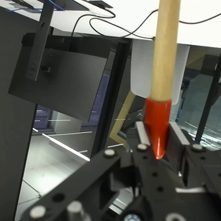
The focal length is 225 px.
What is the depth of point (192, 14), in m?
0.780
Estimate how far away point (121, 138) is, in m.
5.716
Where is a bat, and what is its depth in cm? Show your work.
Location: (165, 58)
Edges: (152, 78), (172, 80)
Size in pixels = √((172 − 152)² + (80 − 78)²) = 20 px
Real size ≈ 1.4 cm
Depth = focal length × real size / size in pixels = 225 × 1.4 / 20 = 15.8 cm
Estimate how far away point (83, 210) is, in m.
0.086
